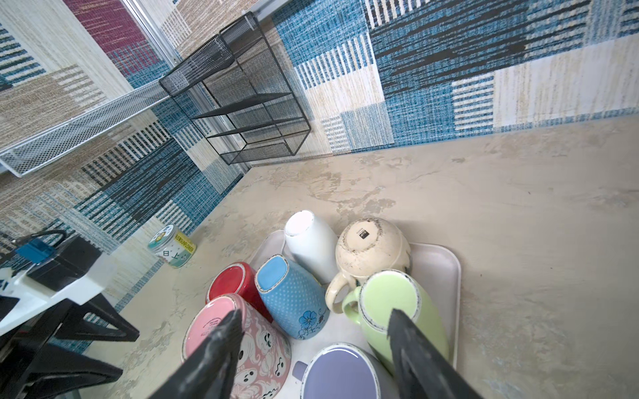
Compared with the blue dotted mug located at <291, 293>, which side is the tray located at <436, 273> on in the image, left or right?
right
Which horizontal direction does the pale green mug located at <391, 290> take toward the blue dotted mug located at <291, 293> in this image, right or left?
left
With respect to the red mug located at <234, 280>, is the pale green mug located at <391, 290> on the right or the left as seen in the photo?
right
